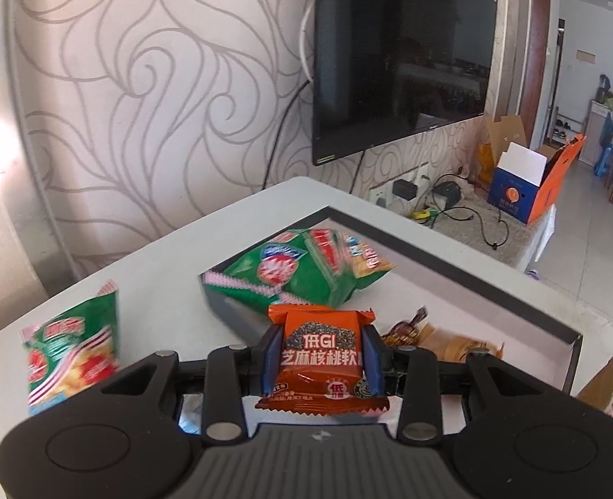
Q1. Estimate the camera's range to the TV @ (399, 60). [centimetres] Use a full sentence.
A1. The TV @ (399, 60) appears at a camera distance of 62.4 centimetres.

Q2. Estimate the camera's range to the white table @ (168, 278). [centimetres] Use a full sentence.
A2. The white table @ (168, 278) appears at a camera distance of 34.4 centimetres.

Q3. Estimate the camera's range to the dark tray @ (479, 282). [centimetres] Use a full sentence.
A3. The dark tray @ (479, 282) appears at a camera distance of 27.1 centimetres.

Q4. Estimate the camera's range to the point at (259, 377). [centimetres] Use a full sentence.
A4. The point at (259, 377) appears at a camera distance of 10.2 centimetres.

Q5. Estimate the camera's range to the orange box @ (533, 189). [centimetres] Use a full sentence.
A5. The orange box @ (533, 189) appears at a camera distance of 105.0 centimetres.

